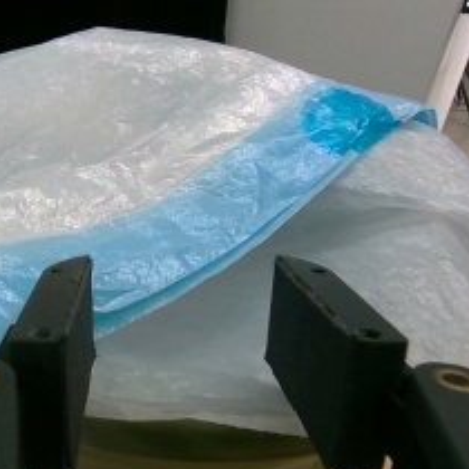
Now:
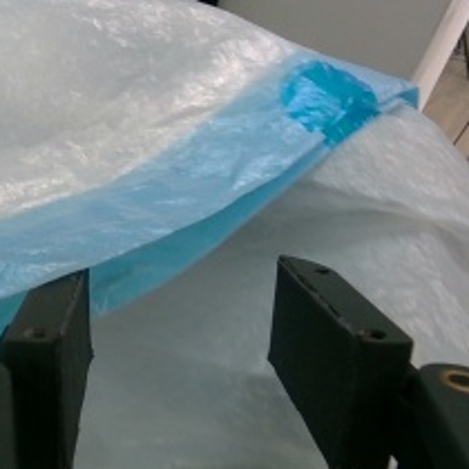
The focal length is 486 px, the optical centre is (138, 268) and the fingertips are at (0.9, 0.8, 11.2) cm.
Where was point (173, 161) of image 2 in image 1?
[208, 181]
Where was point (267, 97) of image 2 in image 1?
[290, 123]
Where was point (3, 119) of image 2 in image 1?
[58, 148]
